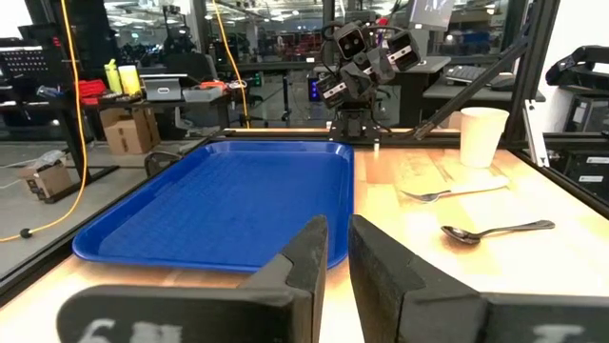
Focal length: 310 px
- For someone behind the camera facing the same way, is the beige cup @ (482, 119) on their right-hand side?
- Yes
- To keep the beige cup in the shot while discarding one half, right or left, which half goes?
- Left
